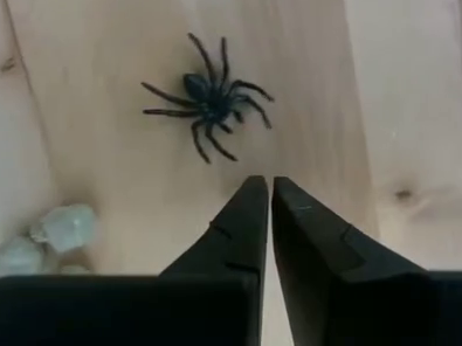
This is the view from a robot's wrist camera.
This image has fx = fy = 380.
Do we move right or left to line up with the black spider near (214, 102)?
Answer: Left
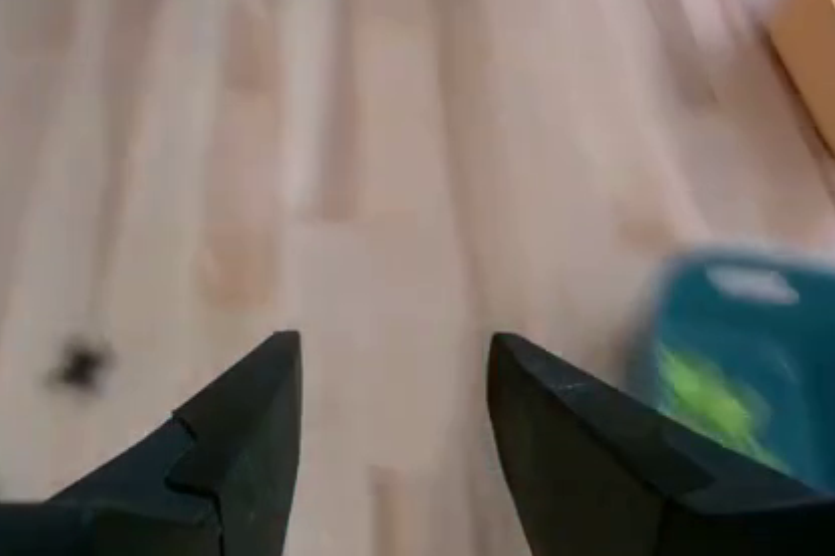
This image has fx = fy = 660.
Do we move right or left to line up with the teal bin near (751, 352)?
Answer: Right
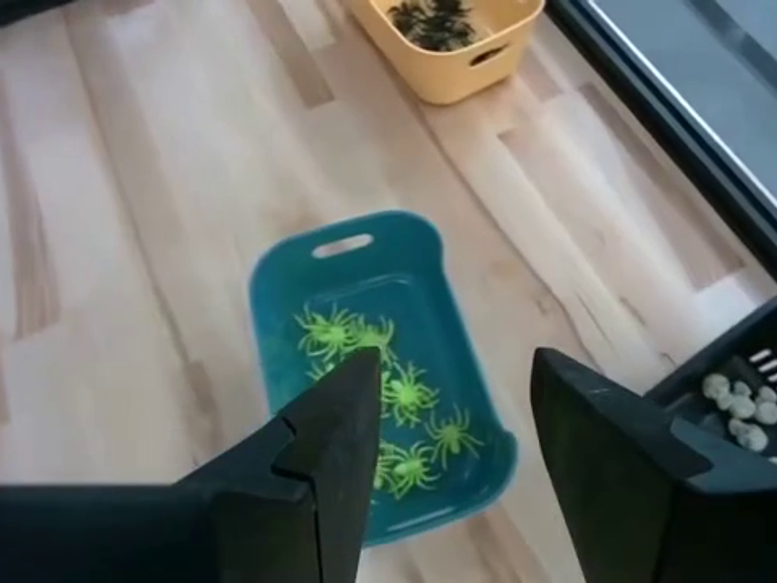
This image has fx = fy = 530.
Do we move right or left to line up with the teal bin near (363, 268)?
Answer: Left
